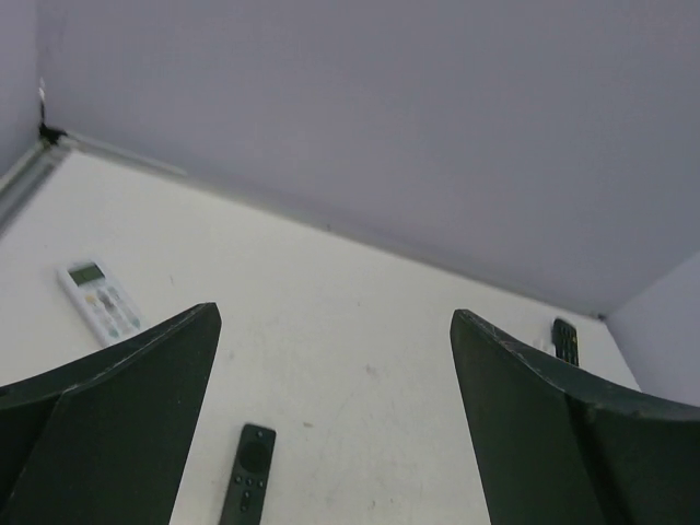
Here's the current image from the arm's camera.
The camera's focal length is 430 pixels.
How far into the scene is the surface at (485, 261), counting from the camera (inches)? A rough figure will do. Close to 34 in.
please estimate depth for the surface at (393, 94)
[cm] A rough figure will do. About 62 cm from the camera.
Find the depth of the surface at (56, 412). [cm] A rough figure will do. That's 7 cm.
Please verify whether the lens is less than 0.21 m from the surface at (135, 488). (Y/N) Y
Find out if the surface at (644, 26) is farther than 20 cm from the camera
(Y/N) Y
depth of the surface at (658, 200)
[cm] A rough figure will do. It's roughly 76 cm from the lens.
